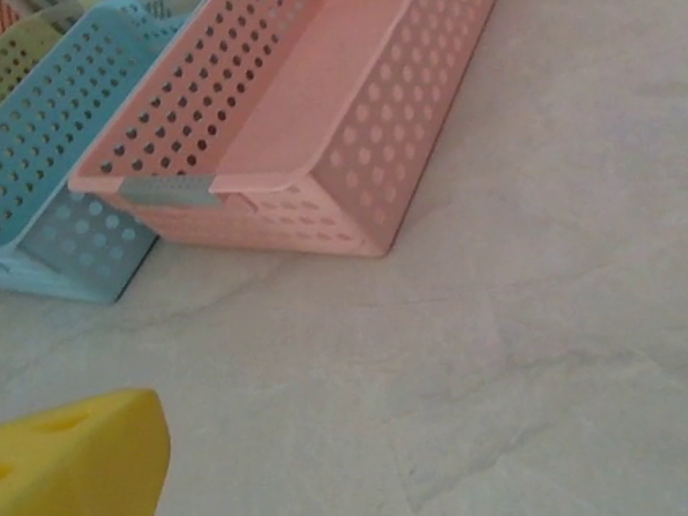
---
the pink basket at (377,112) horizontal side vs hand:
Left.
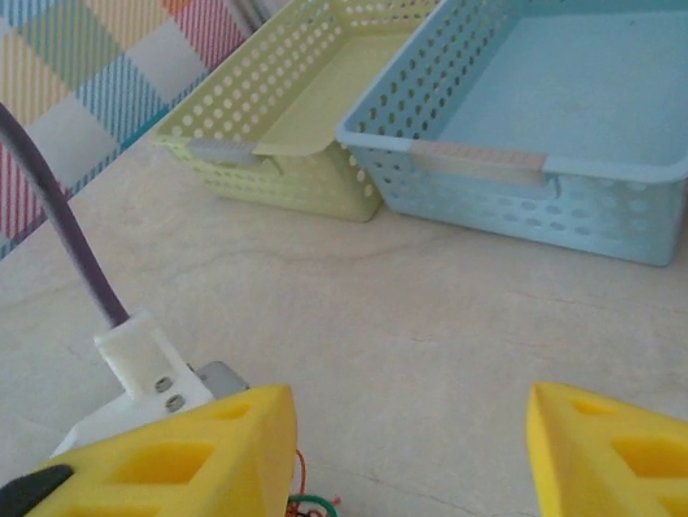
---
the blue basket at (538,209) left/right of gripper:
Right.
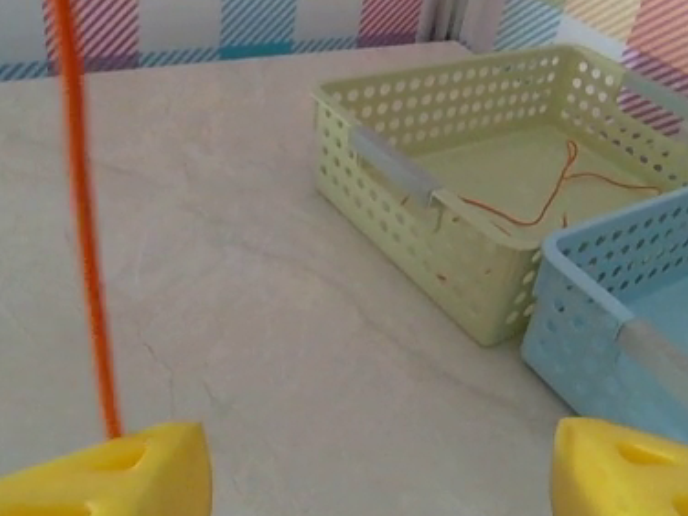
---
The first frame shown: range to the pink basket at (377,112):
33.0 centimetres.
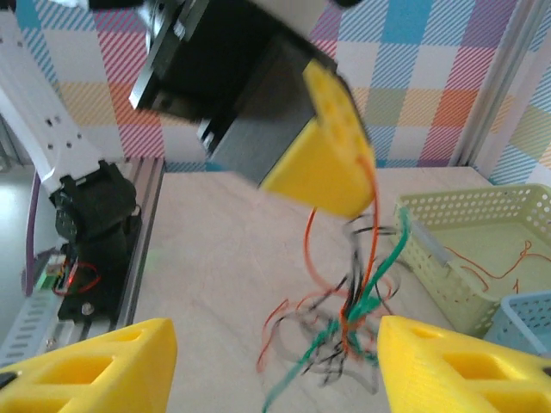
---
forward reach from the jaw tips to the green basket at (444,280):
27.8 centimetres.
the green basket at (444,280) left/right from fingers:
Right: 21.9 centimetres.
